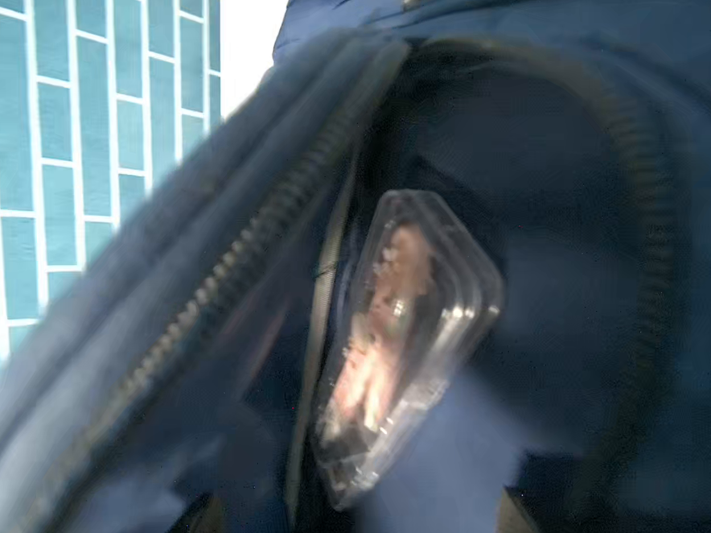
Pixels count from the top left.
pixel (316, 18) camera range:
213 mm
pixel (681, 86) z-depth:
74 mm
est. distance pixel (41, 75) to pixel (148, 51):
134 mm
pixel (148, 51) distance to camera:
558 mm
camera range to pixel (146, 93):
559 mm
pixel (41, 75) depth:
489 mm
